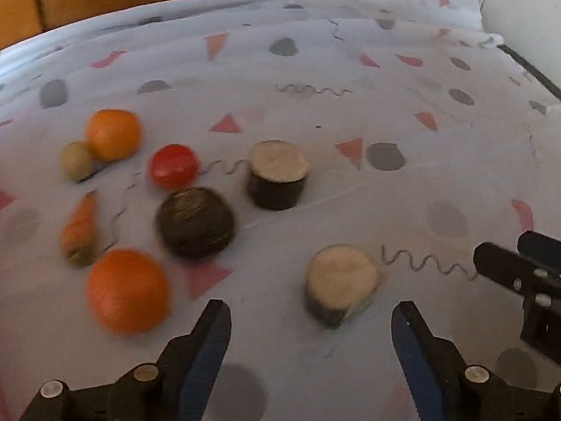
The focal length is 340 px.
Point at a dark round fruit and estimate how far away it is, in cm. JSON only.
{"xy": [195, 221], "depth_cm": 15.9}
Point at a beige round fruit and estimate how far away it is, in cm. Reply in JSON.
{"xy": [75, 159], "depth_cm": 17.8}
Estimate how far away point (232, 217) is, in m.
0.169
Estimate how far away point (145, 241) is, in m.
0.169
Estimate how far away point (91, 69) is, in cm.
23.4
